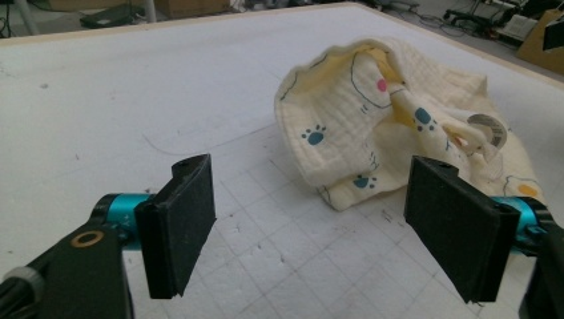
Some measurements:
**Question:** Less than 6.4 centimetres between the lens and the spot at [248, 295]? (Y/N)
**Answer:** N

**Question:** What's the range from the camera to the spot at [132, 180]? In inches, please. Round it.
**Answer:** 7 inches

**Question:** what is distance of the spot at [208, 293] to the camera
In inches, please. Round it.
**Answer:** 5 inches

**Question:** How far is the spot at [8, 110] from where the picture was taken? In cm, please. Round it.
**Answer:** 21 centimetres

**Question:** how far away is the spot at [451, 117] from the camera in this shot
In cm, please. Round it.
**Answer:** 19 centimetres

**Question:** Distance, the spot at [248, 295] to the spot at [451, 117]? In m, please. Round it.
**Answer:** 0.17 metres

